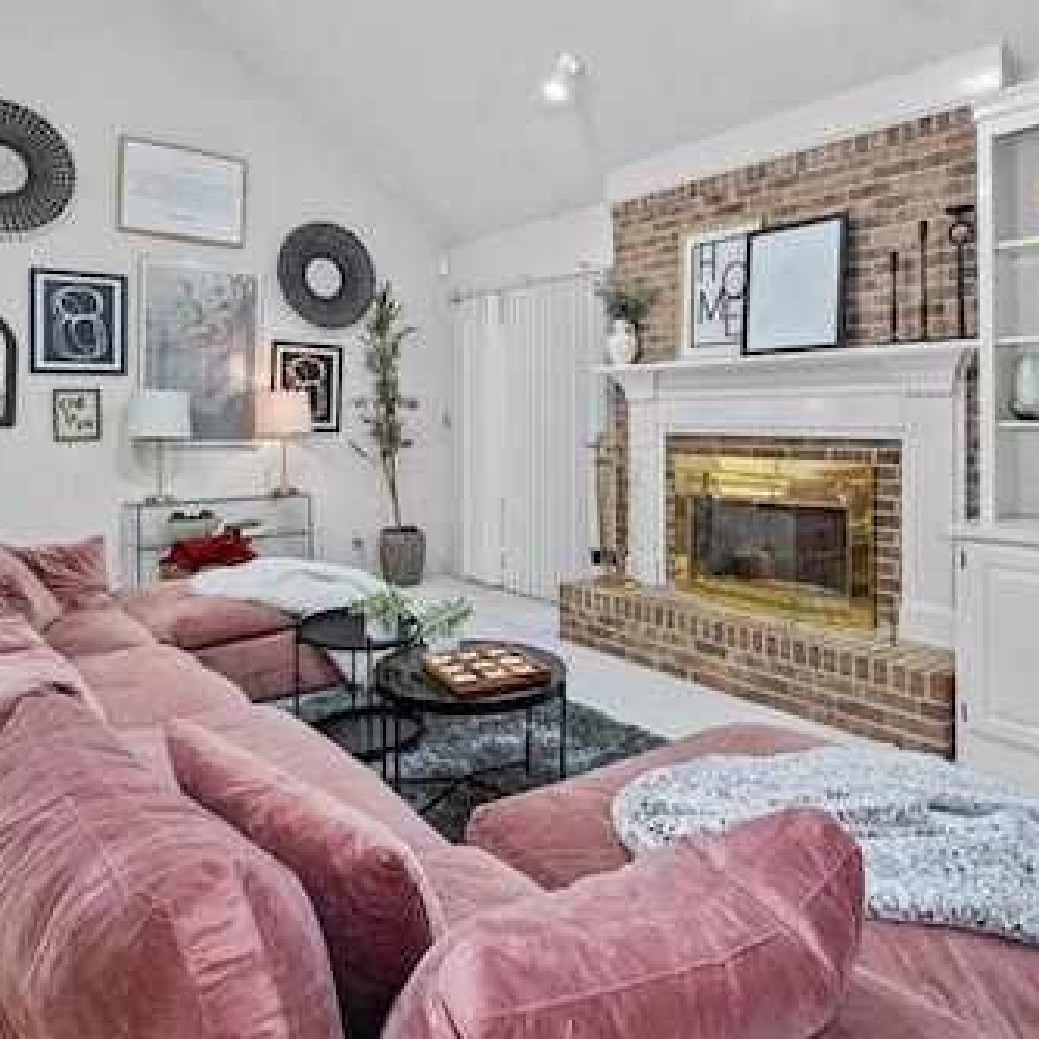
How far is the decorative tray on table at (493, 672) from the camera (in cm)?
266.4
